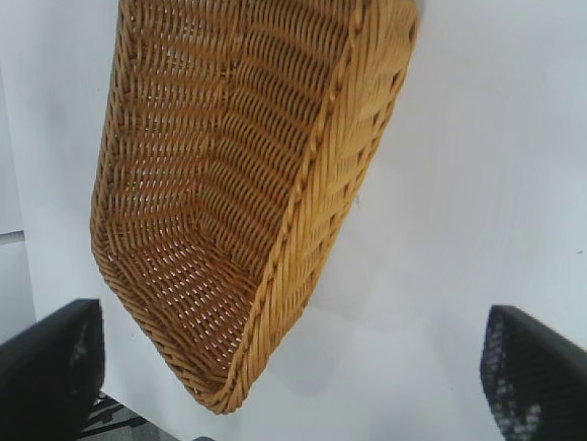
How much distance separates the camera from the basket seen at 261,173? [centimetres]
36.7
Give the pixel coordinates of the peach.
not in this picture
